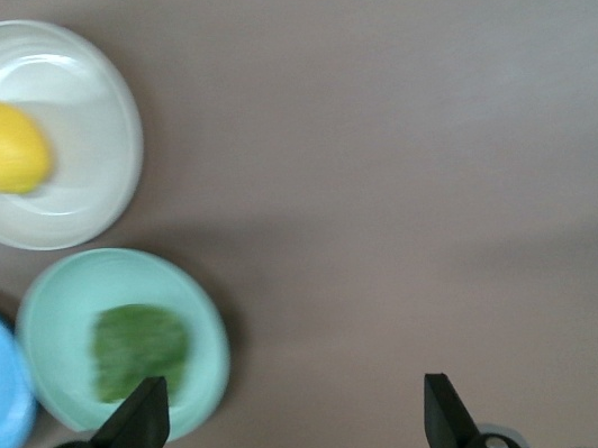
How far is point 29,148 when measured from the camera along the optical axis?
379mm

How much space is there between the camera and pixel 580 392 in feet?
1.248

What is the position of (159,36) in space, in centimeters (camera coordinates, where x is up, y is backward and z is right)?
(16.4, -38.5, -12.2)

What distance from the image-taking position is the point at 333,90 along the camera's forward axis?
37.0 centimetres

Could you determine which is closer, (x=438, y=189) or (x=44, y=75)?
(x=438, y=189)

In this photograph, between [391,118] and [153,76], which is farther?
[153,76]

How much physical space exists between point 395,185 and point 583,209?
162 millimetres

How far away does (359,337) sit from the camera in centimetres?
40.6

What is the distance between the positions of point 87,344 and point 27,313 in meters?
0.061

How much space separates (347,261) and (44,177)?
282mm

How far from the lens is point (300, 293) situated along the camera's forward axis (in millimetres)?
407

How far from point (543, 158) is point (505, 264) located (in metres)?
0.096

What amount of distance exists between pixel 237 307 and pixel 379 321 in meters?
0.134

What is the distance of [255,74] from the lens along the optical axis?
1.242ft

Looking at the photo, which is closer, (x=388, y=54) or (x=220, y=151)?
(x=388, y=54)

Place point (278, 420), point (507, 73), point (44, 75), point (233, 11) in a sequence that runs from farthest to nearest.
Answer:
point (278, 420) → point (44, 75) → point (233, 11) → point (507, 73)

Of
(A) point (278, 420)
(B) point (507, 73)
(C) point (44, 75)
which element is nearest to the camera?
(B) point (507, 73)

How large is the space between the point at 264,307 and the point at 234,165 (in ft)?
0.443

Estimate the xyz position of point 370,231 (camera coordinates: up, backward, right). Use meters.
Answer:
(-0.007, -0.387, 0.064)

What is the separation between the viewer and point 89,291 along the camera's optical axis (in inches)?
17.02

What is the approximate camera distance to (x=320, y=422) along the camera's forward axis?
1.402ft

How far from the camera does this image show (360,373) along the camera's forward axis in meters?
0.412

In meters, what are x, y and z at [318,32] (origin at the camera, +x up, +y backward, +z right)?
(0.162, -0.364, 0.017)
